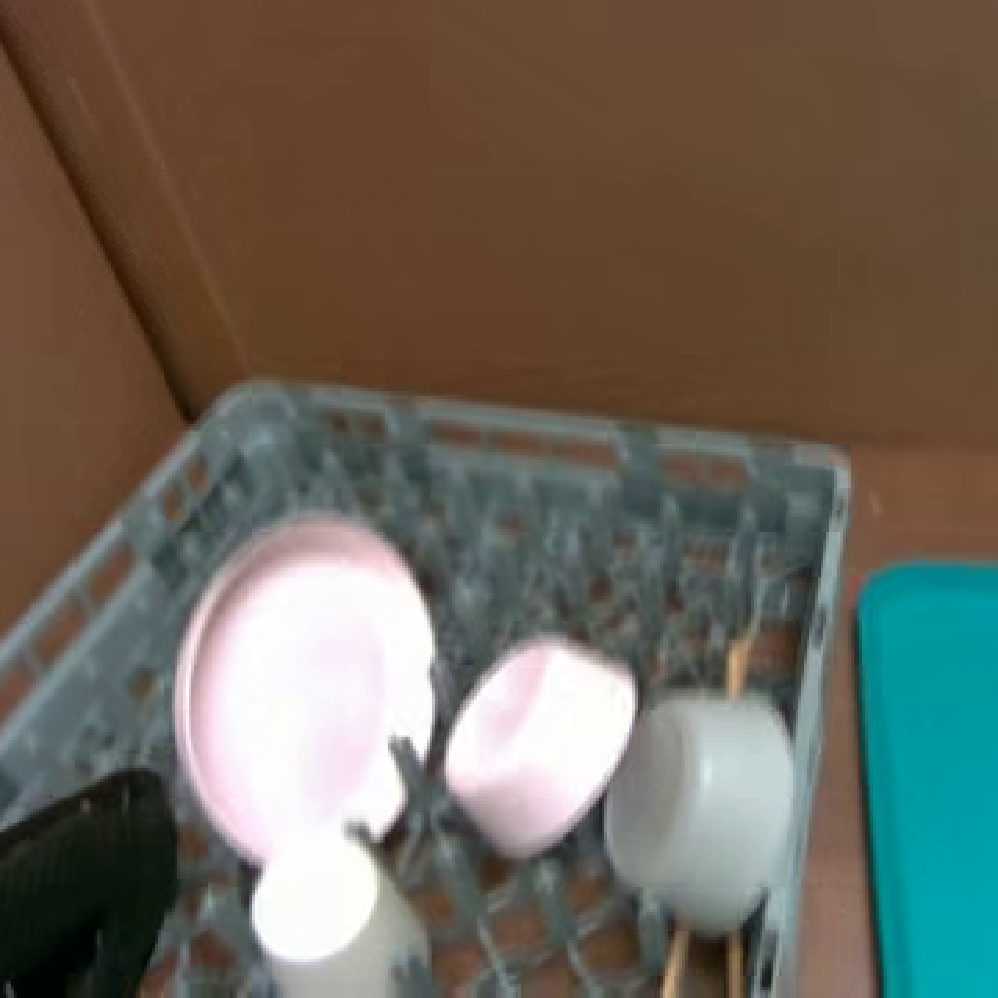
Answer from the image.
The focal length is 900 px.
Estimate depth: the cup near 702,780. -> Around 16 in
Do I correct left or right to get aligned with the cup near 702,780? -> Right
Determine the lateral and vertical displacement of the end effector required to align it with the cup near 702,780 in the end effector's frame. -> Right by 2 in, down by 9 in
